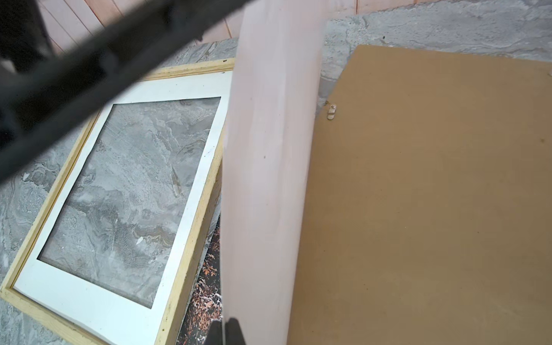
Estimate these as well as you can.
Which one is more distant from the lens: the surface at (503, 109) or the surface at (381, 74)? -> surface at (381, 74)
Which one is more distant from the lens: the white mat at (96, 309) or the surface at (420, 316)? -> white mat at (96, 309)
What depth would a depth sensor at the camera report for the surface at (55, 270), in centimeters? Roughly is fine. Just the number. -> 33
Tell me the distance from the viewpoint to the surface at (136, 247). Measure in centimeters. Roughly is fine. Just the number. -> 32
The white mat at (96, 309) to the surface at (206, 178), how far, in centimeters? Roughly is fine. Just the number. -> 22
For this image, determine the depth of the surface at (521, 81). Measure in centimeters. Roughly is fine. Just the number. -> 32
Tell me the distance from the camera to the surface at (206, 178). Measure in centimeters. Roughly is fine. Just the number. -> 35
dist the surface at (381, 74) to the surface at (136, 247), in centimeters? Roughly is fine. Just the number. -> 39
